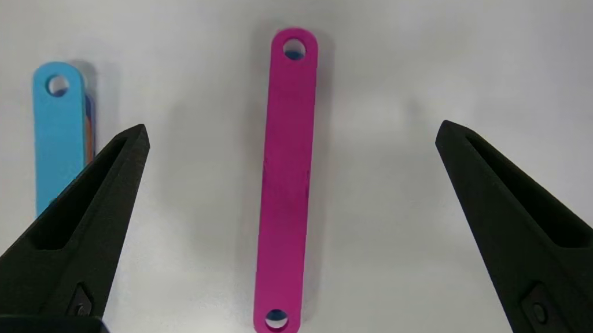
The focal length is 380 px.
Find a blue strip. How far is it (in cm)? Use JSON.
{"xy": [59, 107], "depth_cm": 15.2}
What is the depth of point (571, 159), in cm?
16.5
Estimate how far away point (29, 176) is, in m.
0.164
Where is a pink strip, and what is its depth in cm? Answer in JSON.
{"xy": [293, 75], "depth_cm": 15.4}
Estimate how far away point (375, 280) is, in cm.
16.3
